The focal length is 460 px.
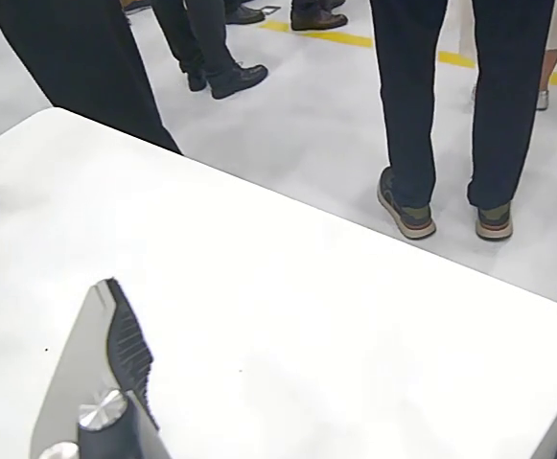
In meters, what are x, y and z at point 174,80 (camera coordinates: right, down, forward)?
(-0.434, -0.629, 2.063)

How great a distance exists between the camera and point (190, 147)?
5.569 ft

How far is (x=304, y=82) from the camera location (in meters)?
1.860

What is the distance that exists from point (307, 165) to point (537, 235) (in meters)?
0.743

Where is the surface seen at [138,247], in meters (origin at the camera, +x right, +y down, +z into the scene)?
(-0.138, 0.017, 0.495)

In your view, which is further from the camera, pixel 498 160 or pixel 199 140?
pixel 199 140

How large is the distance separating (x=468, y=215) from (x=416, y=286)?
941 mm

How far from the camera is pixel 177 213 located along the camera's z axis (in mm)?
516

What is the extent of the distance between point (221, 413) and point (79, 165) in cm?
39.6

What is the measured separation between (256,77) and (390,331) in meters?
1.690

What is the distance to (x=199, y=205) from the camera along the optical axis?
20.36 inches

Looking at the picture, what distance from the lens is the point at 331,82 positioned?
1826 mm

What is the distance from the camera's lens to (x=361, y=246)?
42.3cm

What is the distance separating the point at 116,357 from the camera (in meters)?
0.100

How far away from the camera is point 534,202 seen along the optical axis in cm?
118.7

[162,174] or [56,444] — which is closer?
[56,444]

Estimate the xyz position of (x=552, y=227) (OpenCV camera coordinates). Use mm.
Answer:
(726, -12, 1110)

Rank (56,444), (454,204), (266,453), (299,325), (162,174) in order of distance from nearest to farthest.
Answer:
(56,444) < (266,453) < (299,325) < (162,174) < (454,204)

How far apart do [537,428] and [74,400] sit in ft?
0.965

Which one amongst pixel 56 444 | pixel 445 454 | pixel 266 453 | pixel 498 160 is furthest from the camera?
pixel 498 160

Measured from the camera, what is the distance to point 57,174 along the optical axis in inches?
24.14

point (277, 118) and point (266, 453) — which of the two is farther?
point (277, 118)
